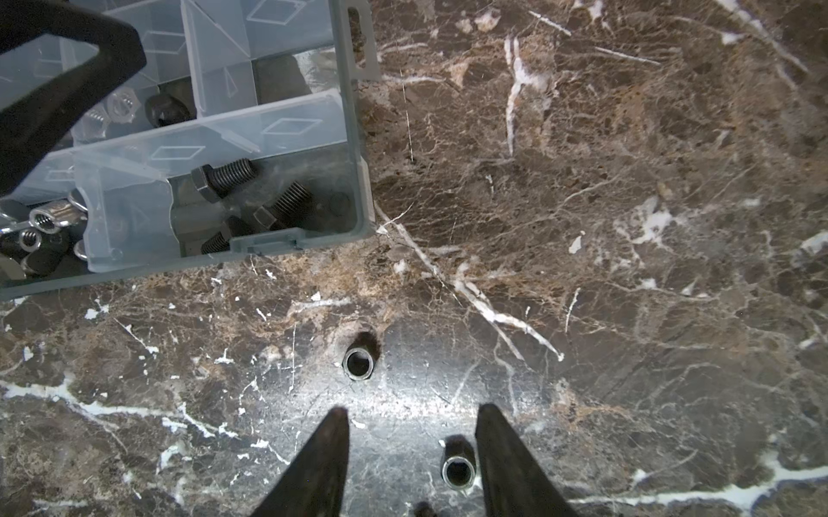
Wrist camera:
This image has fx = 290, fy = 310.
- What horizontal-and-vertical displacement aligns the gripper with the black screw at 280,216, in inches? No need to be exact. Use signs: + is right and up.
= [-3, 1]
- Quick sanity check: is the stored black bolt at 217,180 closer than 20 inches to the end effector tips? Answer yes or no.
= yes
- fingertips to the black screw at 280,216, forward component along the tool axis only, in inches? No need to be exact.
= 4
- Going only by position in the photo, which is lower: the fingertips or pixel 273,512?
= pixel 273,512
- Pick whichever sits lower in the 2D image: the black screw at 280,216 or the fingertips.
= the fingertips
